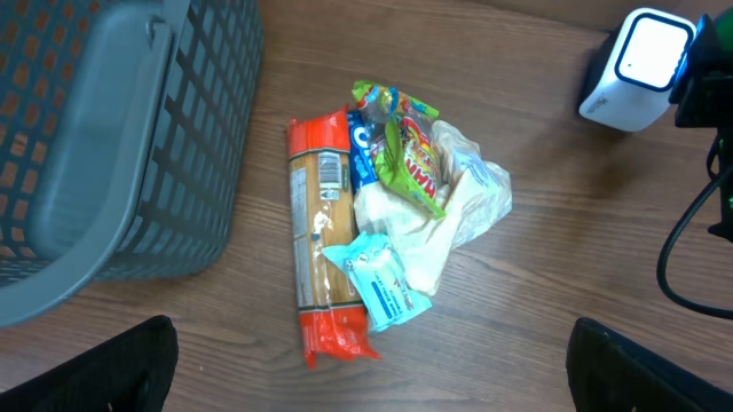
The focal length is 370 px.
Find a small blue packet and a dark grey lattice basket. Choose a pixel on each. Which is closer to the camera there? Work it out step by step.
Small blue packet: at (368, 259), depth ≈ 39.1 cm
Dark grey lattice basket: at (112, 210), depth ≈ 21.2 cm
Depths: 21.2 < 39.1
Closer: dark grey lattice basket
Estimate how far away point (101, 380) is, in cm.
6.4
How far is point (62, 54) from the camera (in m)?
0.480
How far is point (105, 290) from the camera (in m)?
0.445
